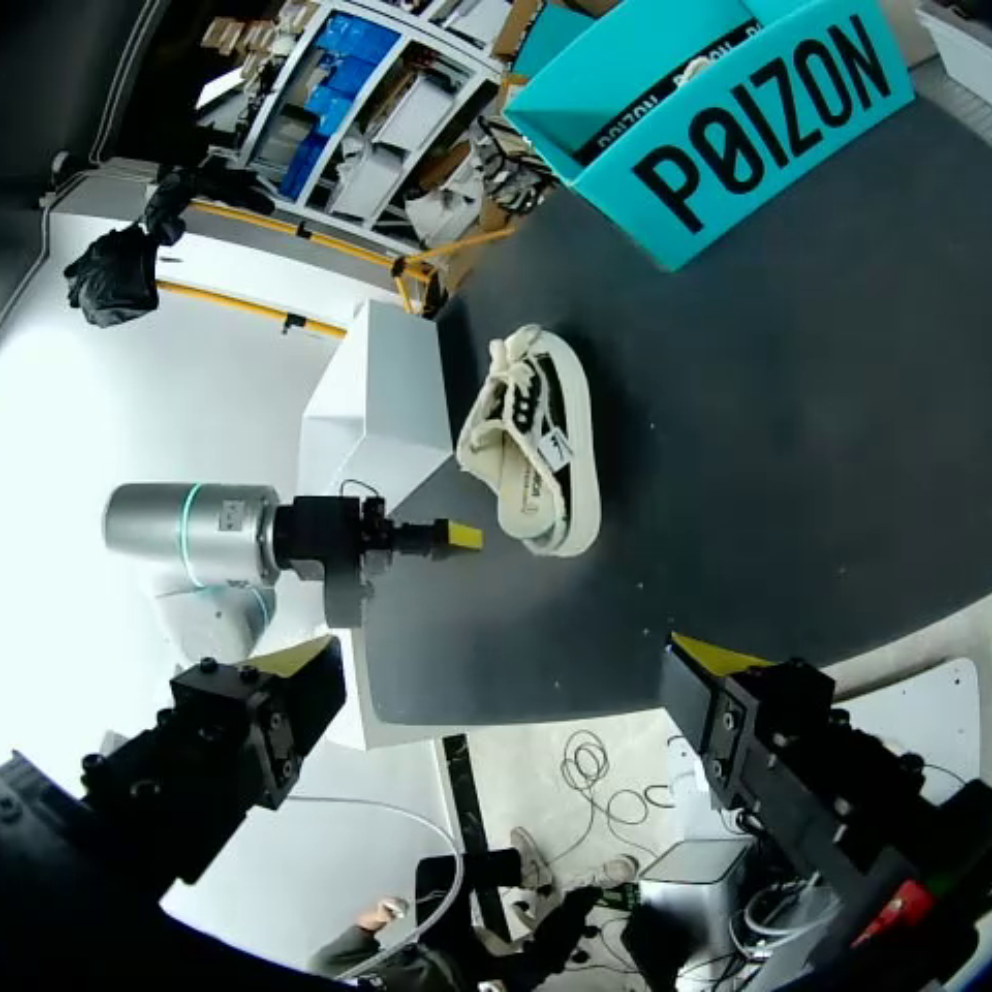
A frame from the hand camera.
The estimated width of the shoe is 14 cm.
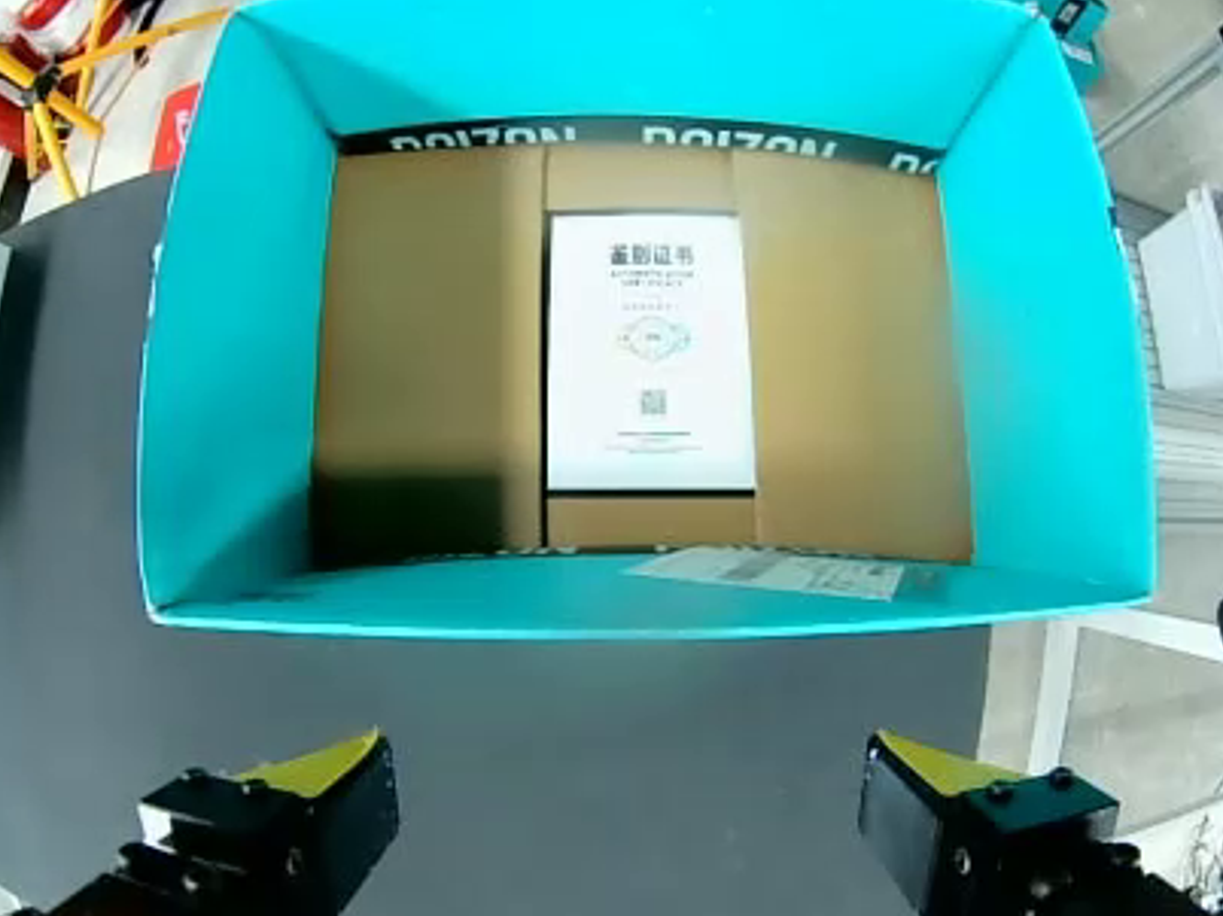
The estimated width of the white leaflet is 11 cm.
